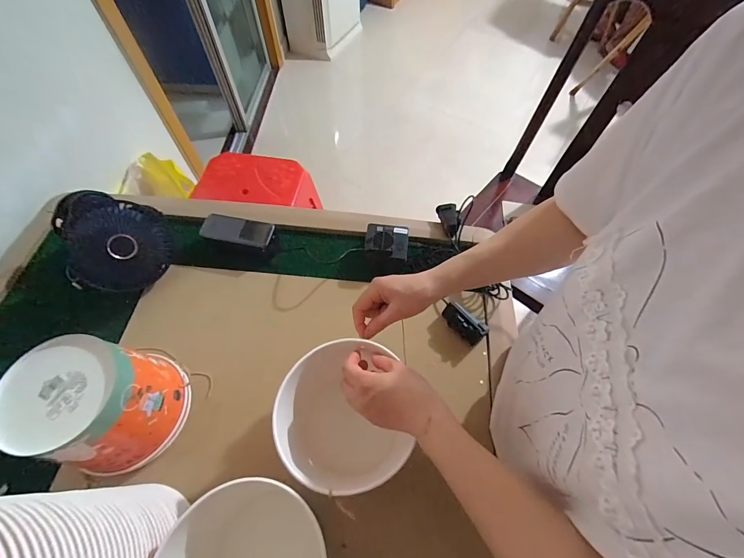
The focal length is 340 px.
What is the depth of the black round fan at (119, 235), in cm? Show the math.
Edges: (53, 230), (167, 230)
Actual span parallel to the image plane ≈ 19.2 cm
Span in pixels = 167 - 53 = 114 px
Distance from the camera = focal length · actual span / span in pixels = 340 · 19.2 / 114 = 57.3 cm
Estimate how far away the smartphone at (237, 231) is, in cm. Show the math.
Edges: (202, 224), (271, 237)
Actual span parallel to the image plane ≈ 12.9 cm
Span in pixels = √((271 - 202)² + (237 - 224)²) = 70 px
Distance from the camera = focal length · actual span / span in pixels = 340 · 12.9 / 70 = 62.7 cm
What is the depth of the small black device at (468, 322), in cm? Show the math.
Edges: (444, 307), (482, 338)
Actual span parallel to the image plane ≈ 8.1 cm
Span in pixels = √((482 - 444)² + (338 - 307)²) = 49 px
Distance from the camera = focal length · actual span / span in pixels = 340 · 8.1 / 49 = 56.2 cm
